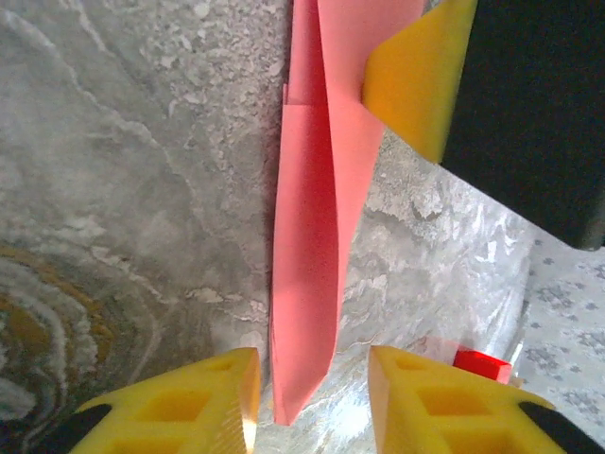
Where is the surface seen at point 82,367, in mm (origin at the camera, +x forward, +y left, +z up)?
(70, 43, -27)

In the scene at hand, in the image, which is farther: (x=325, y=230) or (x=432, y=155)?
(x=325, y=230)

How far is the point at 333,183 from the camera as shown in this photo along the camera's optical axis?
10.7 cm

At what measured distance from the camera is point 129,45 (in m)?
0.07

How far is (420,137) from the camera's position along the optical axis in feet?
0.28

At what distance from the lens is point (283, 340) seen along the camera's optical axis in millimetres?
112

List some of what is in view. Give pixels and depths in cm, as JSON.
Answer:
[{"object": "paper plane", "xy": [307, 266], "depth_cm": 10.9}, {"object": "red block", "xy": [482, 364], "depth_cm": 27.9}]

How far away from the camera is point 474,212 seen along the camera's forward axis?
251 millimetres

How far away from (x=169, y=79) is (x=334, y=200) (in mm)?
55

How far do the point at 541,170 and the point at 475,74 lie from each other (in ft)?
0.08

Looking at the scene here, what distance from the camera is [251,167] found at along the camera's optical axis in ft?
0.30

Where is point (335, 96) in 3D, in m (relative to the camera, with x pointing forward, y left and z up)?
(0.103, -0.008, 0.037)

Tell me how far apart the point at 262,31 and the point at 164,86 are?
30mm

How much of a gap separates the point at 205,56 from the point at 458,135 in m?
0.06

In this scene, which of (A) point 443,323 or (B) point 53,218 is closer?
(B) point 53,218

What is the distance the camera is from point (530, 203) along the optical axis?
7.6 cm

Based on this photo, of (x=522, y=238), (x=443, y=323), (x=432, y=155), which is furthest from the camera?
(x=522, y=238)

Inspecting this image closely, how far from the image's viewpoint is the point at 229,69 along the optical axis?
0.269 ft
